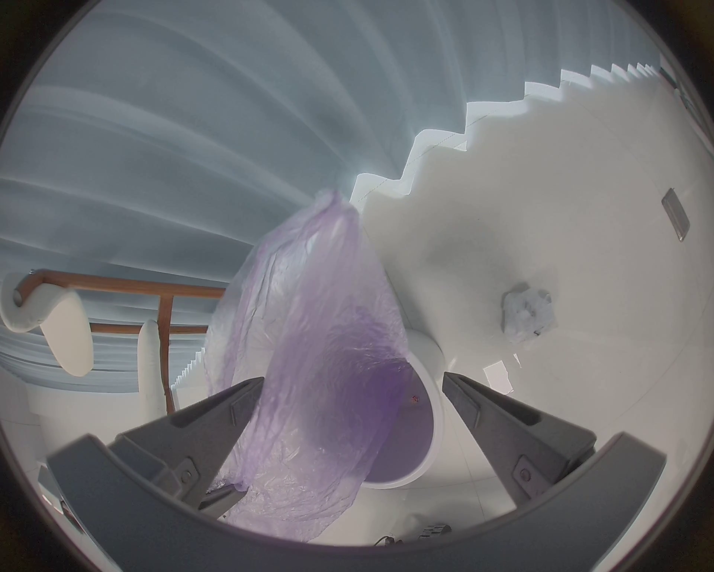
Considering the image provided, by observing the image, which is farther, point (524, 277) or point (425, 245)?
point (425, 245)

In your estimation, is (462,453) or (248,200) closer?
(462,453)

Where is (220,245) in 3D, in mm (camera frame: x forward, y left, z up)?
(477, 388, 116)

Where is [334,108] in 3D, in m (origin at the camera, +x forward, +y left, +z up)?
(0.282, 0.042, 0.334)

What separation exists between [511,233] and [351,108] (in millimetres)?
408

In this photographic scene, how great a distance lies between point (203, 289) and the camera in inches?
15.12

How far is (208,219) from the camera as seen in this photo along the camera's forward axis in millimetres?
373

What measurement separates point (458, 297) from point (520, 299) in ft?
0.420

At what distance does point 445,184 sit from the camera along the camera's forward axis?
42.1 cm

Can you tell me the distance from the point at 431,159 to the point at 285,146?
37.1 cm

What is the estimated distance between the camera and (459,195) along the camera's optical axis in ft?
1.321

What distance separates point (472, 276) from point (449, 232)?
113 mm

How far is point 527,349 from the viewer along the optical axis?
0.288 meters

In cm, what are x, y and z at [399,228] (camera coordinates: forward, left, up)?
(46.9, -10.8, 14.5)

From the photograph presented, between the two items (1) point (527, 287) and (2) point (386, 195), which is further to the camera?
(2) point (386, 195)

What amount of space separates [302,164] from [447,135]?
15.99 inches

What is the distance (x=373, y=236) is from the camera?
0.504m

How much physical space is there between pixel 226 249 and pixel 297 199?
26.7 centimetres

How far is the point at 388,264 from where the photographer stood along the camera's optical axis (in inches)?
18.78

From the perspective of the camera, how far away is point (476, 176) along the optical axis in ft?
1.256

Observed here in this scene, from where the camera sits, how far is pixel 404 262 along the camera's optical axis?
0.458 m
